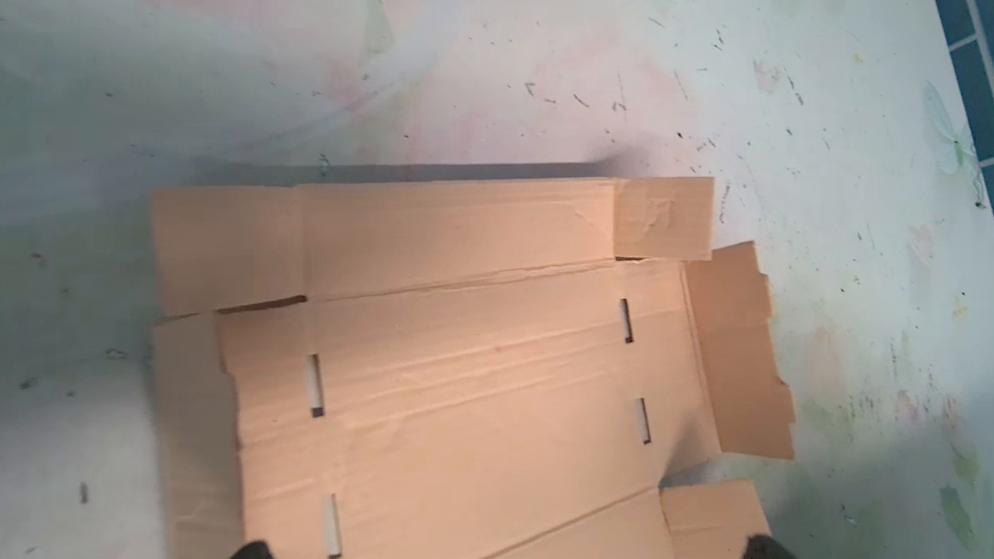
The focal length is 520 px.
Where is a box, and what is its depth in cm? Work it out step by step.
Position in the image: (449, 365)
Endpoints: (160, 438), (790, 427)
Size in the image = √((790 - 160)² + (438 - 427)²) = 630 px
True size ≈ 25.6 cm
Distance from the camera = focal length · true size / size in the image = 520 · 25.6 / 630 = 21.1 cm
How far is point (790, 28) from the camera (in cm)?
38.3
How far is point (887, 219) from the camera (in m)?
0.399
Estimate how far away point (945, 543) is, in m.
0.357
